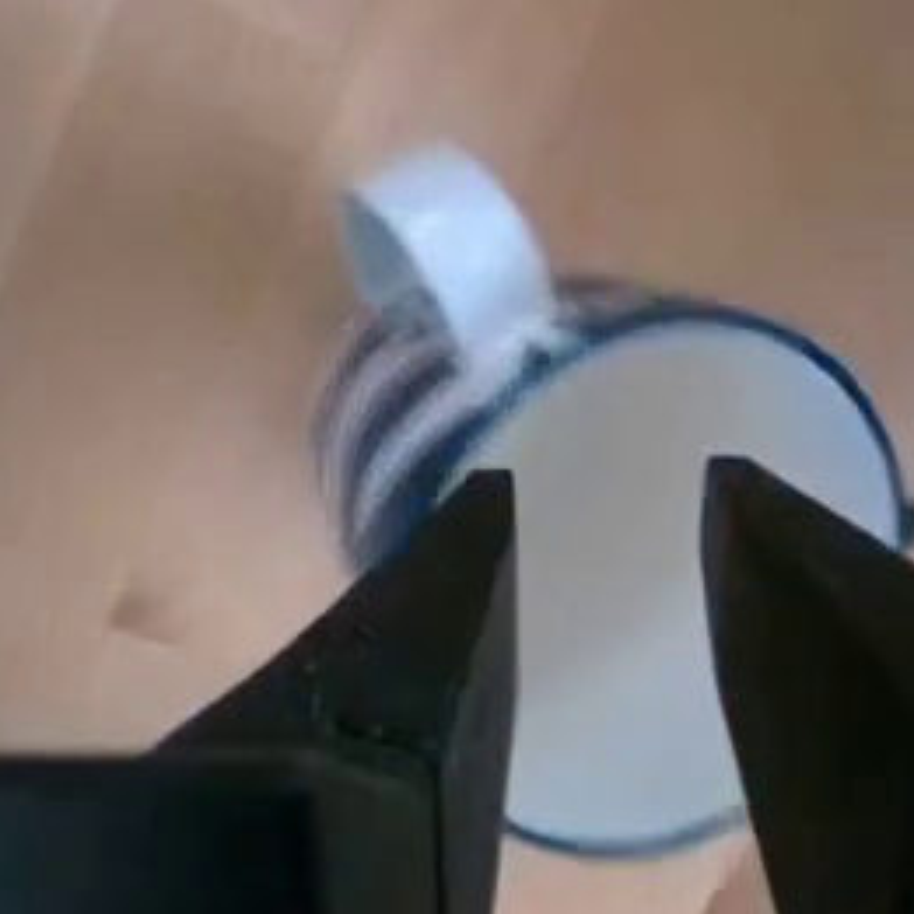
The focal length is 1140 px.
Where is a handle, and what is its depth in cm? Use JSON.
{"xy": [435, 222], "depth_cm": 15.3}
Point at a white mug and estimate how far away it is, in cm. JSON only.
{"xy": [583, 383], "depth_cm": 15.1}
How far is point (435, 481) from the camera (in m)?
0.151
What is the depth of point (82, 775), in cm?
3.5
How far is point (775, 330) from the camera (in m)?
0.160
